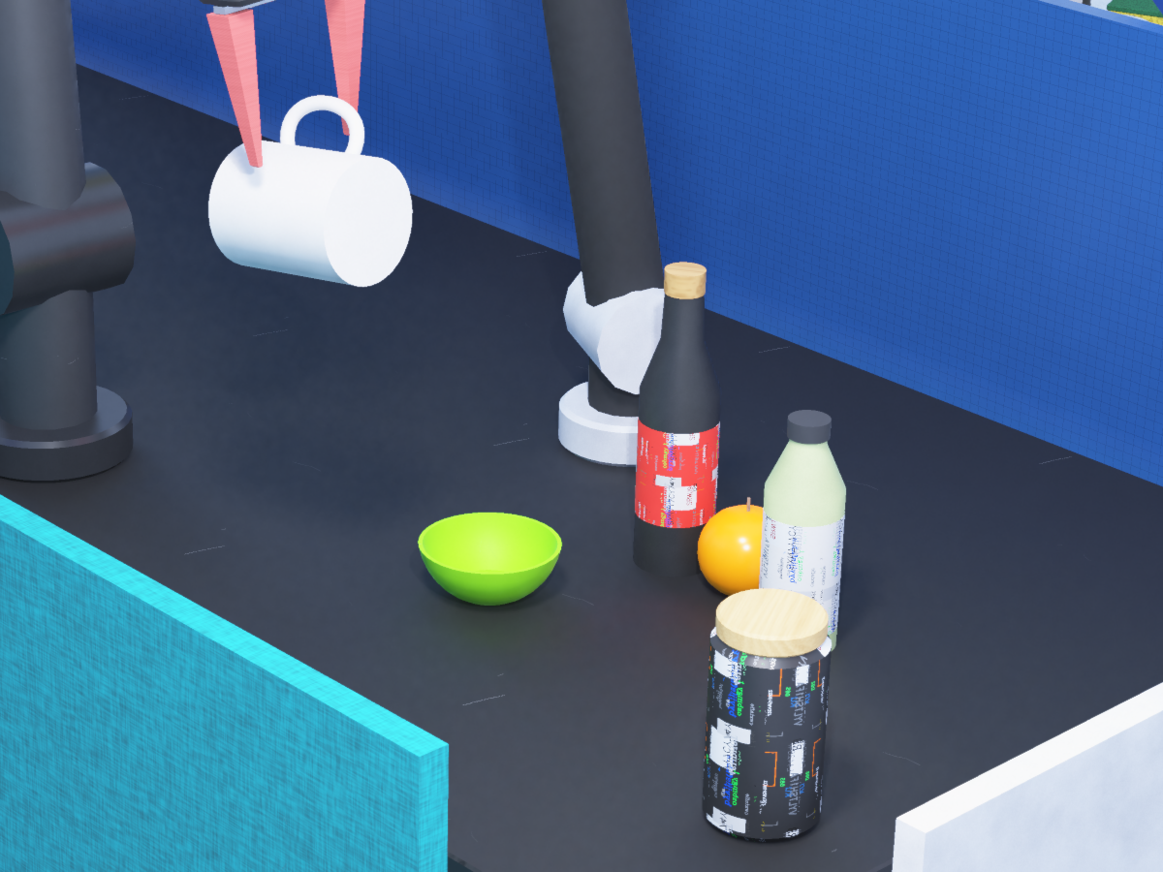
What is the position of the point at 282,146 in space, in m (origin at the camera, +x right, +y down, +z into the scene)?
(-0.203, -0.197, 2.159)

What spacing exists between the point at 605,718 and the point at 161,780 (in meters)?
0.413

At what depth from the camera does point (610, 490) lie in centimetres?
248.0

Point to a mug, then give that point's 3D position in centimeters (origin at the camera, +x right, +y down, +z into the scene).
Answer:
(312,205), at (-17.8, -15.2, 210.1)

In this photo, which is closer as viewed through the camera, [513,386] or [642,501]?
[642,501]

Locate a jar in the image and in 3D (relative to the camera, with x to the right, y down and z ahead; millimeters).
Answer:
(767,715), at (114, 172, 1954)

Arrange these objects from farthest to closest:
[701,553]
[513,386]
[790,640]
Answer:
[513,386], [701,553], [790,640]

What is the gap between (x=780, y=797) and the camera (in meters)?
1.979

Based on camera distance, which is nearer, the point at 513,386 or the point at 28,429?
the point at 28,429

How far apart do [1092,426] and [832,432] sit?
0.215 meters

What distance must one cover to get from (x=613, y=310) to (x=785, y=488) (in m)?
0.338

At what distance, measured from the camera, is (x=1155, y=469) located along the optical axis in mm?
2574

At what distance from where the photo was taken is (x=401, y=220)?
7.065 feet

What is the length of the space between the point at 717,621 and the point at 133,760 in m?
0.374

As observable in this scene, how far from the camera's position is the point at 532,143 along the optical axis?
302.9 cm

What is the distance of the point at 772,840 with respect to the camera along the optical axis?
1.994 meters

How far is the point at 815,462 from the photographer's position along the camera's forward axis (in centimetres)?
218.0

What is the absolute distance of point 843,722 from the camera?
2145 mm

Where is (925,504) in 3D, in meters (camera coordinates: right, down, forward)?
(0.268, 0.053, 2.473)
